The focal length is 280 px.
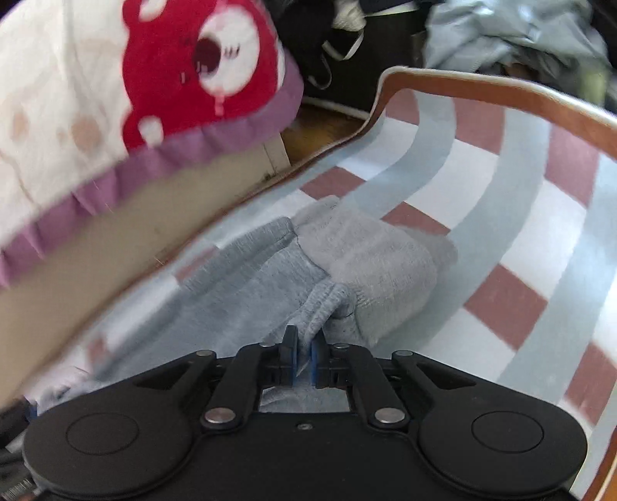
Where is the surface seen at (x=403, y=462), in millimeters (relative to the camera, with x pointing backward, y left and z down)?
(-40, -18, 39)

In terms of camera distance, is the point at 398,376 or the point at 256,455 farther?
the point at 398,376

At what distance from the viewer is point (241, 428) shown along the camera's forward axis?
4.9 centimetres

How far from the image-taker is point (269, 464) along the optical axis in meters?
0.041

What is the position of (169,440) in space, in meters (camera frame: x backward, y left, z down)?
(-0.041, 0.027, 0.036)

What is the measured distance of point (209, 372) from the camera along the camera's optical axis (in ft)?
0.244

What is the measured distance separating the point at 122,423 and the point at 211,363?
3.7 cm

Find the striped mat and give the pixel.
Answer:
(513,215)

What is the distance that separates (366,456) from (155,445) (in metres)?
0.041

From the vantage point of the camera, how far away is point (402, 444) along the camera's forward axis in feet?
0.144

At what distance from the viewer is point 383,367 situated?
81mm

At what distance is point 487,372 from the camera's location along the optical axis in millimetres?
153

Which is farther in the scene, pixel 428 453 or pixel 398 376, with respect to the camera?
pixel 398 376

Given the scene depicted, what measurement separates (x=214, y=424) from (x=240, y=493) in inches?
0.71

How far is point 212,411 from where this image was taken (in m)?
0.053

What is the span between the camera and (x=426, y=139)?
29.2cm

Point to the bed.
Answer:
(115,239)

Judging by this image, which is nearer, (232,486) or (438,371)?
(232,486)

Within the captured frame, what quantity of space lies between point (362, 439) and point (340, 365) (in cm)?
4.1
